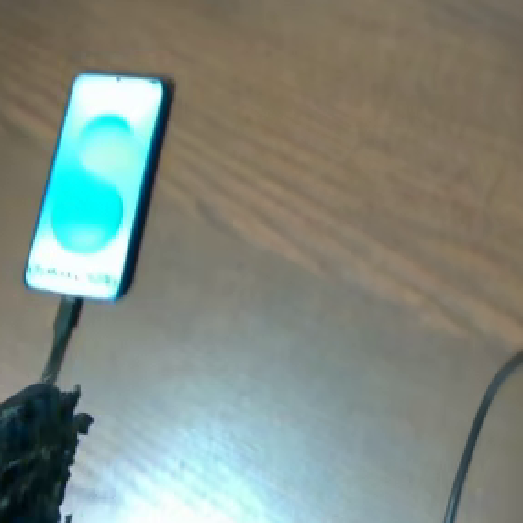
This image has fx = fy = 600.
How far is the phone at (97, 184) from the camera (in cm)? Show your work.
True size ≈ 15.8 cm
Opposite edges: (73, 295), (122, 75)
Size in the image = √((122 − 73)² + (295 − 75)²) = 225 px
Depth = focal length × true size / size in the image = 600 × 15.8 / 225 = 42.1 cm
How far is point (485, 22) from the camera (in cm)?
41.0
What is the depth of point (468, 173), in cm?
38.8
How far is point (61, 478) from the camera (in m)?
0.095
